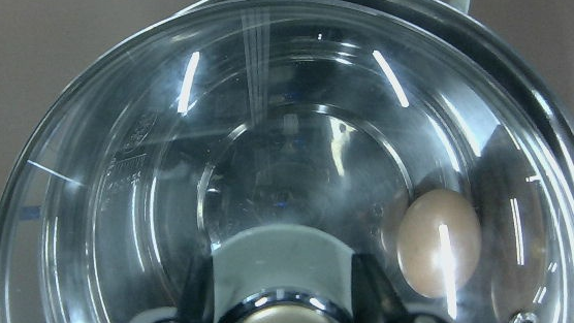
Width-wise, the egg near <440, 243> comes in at 4 cm.
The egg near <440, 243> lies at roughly 26 cm from the camera.
